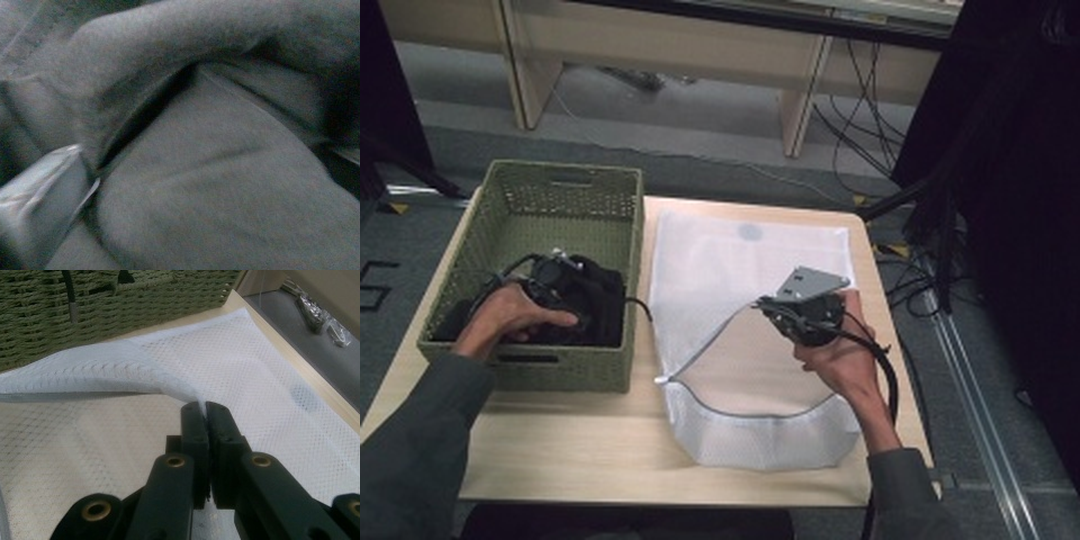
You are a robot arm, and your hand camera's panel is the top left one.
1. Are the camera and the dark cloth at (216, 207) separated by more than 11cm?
No
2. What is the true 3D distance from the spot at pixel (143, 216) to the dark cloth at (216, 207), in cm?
2.2
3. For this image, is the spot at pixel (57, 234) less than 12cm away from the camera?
Yes
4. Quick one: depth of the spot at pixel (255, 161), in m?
0.075
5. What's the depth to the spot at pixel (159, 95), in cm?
8.8
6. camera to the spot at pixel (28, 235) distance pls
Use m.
0.063
